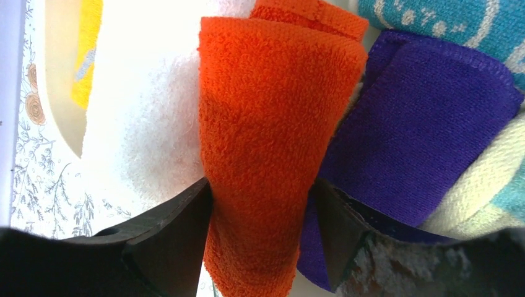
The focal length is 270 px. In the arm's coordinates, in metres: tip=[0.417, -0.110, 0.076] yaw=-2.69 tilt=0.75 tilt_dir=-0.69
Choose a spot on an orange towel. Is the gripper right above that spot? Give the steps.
Orange towel: pixel (283, 57)
Going straight down, the gripper lands at: (263, 182)
Error right in the image ≈ 0.022 m
Error up in the image ≈ 0.062 m
Image right, in the arm's axes = (cos(yaw), sin(yaw)) = (cos(-2.69), sin(-2.69)) = (-0.900, -0.436)
Image up, in the arm's axes = (-sin(yaw), cos(yaw)) = (0.436, -0.900)
Move = error right × image right + error up × image up = 0.022 × (-0.900, -0.436) + 0.062 × (0.436, -0.900) = (0.007, -0.065) m
Target = tip + move = (0.417, -0.110) + (0.007, -0.065) = (0.424, -0.175) m
Distance to move = √(0.007² + (-0.065)²) = 0.065 m
Lined up (within 0.02 m)? 0.065 ≥ 0.02, so no
